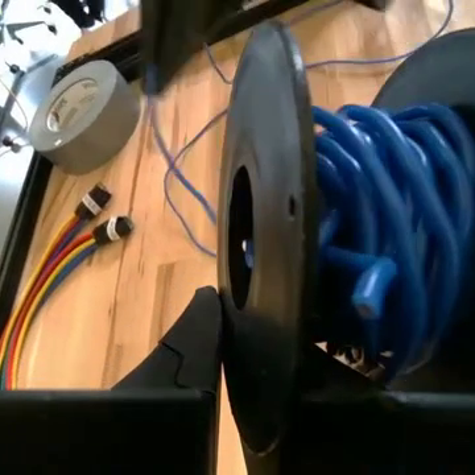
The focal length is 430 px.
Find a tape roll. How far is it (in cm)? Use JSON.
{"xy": [75, 111], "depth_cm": 51.7}
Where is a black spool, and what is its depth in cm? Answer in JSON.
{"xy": [267, 224], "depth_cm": 7.1}
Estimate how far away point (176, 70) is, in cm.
22.7
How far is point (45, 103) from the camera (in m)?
0.552
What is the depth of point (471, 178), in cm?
7.8
